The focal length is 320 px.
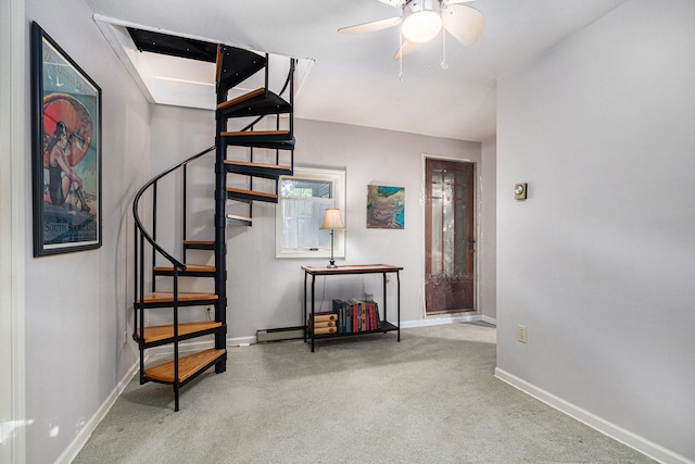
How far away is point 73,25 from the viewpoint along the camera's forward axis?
172cm

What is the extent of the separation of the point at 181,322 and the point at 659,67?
13.3ft

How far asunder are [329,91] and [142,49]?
152 centimetres

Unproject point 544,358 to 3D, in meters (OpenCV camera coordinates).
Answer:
(1.39, 0.89, 2.26)

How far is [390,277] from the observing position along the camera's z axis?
159 inches

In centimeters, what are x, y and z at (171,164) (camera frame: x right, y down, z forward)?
(-175, -67, 316)

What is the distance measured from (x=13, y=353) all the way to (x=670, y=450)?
3002 mm

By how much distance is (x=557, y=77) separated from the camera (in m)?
2.19

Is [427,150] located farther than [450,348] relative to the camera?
Yes

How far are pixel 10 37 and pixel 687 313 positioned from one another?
3.20m

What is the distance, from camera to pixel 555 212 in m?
2.21

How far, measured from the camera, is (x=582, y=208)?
80.2 inches

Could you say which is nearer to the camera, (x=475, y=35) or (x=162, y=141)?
(x=475, y=35)

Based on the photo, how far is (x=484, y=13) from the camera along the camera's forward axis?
74.7 inches

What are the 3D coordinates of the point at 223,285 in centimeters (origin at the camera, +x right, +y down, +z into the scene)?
(-105, 45, 270)

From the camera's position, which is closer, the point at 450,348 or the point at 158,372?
the point at 158,372

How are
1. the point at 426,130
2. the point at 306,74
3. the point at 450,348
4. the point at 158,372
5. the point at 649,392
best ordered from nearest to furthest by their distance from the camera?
the point at 649,392 → the point at 158,372 → the point at 306,74 → the point at 450,348 → the point at 426,130

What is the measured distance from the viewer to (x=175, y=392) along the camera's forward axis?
2078mm

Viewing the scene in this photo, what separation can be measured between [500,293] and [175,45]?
328cm

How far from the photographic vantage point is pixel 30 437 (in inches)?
52.4

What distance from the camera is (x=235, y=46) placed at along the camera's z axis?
2328mm

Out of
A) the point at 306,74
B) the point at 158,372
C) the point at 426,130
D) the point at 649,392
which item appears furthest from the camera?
the point at 426,130

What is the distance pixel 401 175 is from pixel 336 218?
47.9 inches
